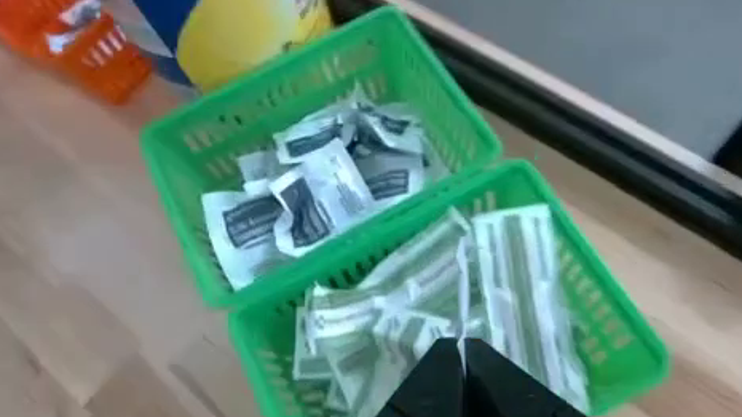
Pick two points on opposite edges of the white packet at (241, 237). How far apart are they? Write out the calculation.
Actual size ≈ 2.8 cm
Opposite edges: (211, 242), (271, 233)
Apparent size = √((271 - 211)² + (242 - 233)²) = 61 px
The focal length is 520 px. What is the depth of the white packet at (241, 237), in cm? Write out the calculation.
Distance from the camera = focal length × actual size / apparent size = 520 × 2.8 / 61 = 23.9 cm
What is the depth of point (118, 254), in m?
0.30
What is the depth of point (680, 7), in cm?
107.3
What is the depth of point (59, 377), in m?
0.28
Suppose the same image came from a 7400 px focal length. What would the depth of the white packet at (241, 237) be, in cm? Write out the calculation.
Distance from the camera = focal length × actual size / apparent size = 7400 × 2.8 / 61 = 339.7 cm
